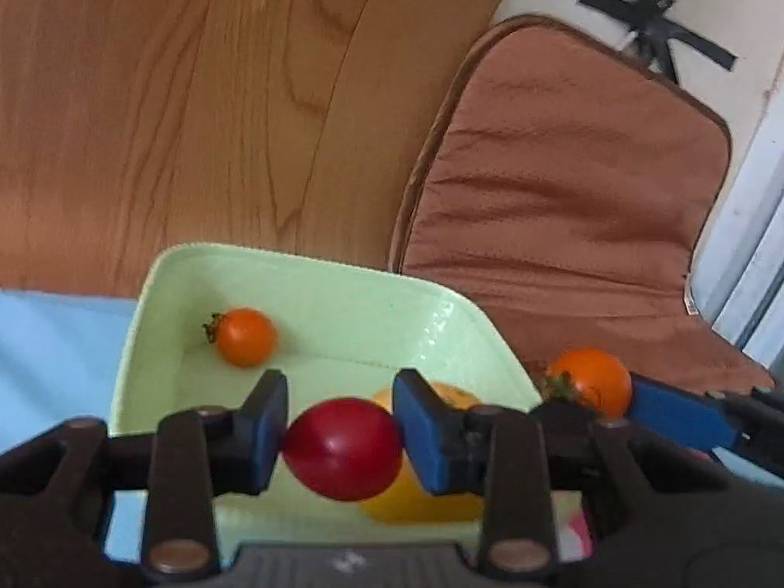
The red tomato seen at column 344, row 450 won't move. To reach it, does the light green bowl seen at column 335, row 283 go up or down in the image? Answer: down
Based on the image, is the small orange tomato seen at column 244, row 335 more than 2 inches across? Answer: no
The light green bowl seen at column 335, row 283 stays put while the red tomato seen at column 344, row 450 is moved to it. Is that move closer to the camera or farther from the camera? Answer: farther
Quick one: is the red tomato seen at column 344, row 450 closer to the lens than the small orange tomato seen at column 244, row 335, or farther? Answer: closer
